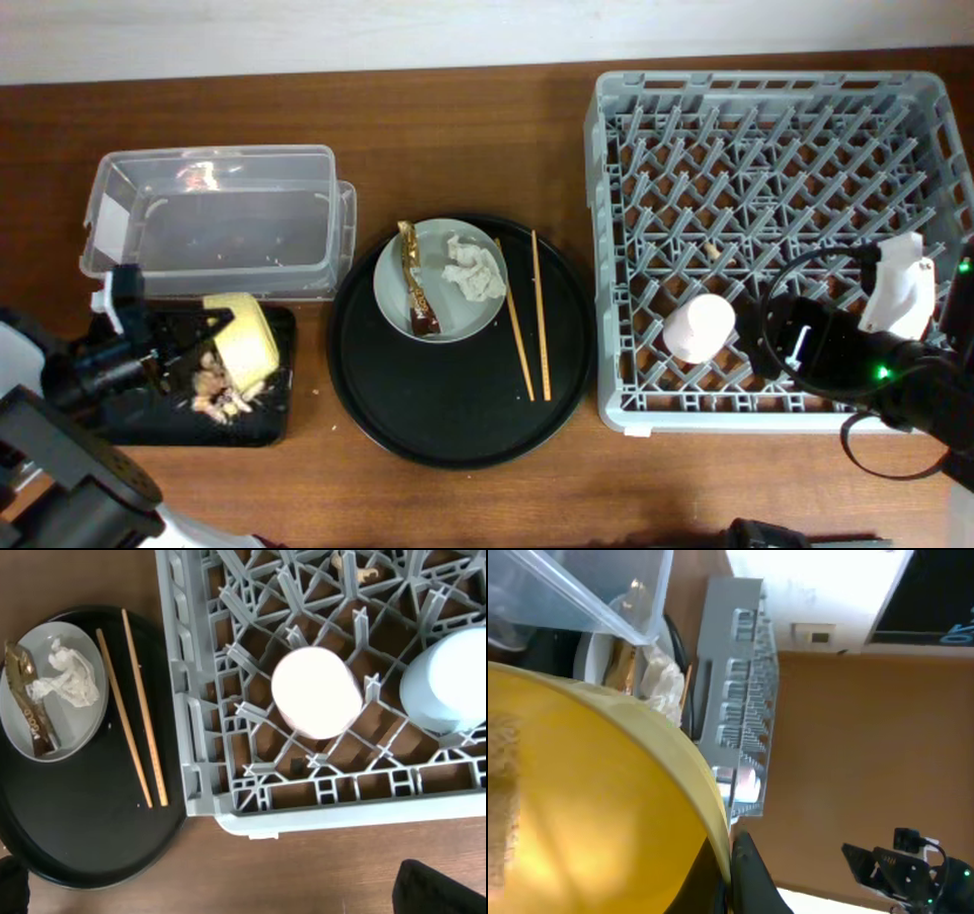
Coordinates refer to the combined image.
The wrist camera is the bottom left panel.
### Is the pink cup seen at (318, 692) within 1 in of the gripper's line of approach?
no

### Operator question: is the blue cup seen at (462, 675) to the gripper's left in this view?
no

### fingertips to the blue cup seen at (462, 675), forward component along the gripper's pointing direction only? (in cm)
around 17.5 cm

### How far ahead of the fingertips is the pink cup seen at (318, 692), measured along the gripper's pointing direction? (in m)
around 0.204 m

